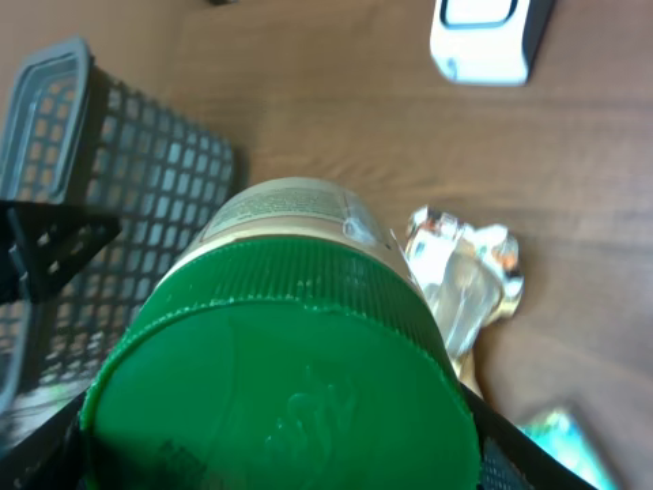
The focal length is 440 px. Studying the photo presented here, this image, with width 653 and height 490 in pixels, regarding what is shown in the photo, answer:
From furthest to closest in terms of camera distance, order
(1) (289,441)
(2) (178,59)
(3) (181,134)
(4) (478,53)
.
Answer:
1. (2) (178,59)
2. (3) (181,134)
3. (4) (478,53)
4. (1) (289,441)

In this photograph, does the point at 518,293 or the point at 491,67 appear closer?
the point at 518,293

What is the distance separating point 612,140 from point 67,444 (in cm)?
44.1

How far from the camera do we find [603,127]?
0.393 metres

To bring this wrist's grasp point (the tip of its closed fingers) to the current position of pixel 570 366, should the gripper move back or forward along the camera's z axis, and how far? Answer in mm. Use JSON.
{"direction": "forward", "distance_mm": 285}

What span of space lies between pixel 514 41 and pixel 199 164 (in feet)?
1.304

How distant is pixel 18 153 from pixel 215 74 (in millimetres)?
356

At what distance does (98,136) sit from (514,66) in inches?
16.97

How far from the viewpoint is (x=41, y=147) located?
2.161ft

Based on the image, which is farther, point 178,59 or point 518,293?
point 178,59

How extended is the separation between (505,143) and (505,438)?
1.328ft

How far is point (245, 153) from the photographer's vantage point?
0.696m

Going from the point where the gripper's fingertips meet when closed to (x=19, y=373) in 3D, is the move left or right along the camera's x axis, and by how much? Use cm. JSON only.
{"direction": "left", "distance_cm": 32.4}

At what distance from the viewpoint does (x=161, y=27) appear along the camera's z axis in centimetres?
91.1

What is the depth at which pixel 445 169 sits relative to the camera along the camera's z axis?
478 millimetres

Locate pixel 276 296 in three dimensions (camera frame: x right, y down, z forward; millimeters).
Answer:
(-8, 8, 67)

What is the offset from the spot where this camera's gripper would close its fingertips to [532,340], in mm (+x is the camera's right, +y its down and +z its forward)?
(187, 50, 306)

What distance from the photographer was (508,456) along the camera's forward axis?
8.5cm

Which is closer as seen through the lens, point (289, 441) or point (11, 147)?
point (289, 441)

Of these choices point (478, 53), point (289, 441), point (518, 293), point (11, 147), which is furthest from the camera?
point (11, 147)

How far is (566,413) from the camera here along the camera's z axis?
37.6cm

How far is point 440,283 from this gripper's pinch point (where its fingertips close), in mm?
341

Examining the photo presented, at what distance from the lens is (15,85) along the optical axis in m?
0.613

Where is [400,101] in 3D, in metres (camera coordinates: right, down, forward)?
(0.086, -0.169, 0.527)

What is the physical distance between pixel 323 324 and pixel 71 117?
491 millimetres

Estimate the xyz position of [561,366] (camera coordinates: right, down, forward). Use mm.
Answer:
(196, 102, 384)

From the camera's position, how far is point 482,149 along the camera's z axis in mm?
456
